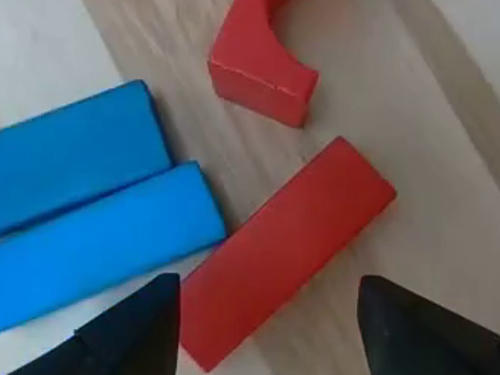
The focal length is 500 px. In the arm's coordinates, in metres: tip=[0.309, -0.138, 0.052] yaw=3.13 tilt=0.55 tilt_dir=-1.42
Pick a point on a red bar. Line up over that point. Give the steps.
Red bar: pixel (287, 250)
Where the gripper would land: (276, 300)
Error right in the image: about 0.003 m
Error up in the image: about 0.014 m
Image right, in the arm's axes = (cos(yaw), sin(yaw)) = (cos(3.13), sin(3.13)) = (-1.000, 0.012)
Image up, in the arm's axes = (-sin(yaw), cos(yaw)) = (-0.012, -1.000)
Move = error right * image right + error up * image up = 0.003 * (-1.000, 0.012) + 0.014 * (-0.012, -1.000) = (-0.003, -0.014) m
New position = tip + move = (0.309, -0.138) + (-0.003, -0.014) = (0.306, -0.152) m
Length of the move = sqrt((-0.003)^2 + (-0.014)^2) = 0.014 m
Already lined up (within 0.02 m)? 0.014 < 0.02, so yes
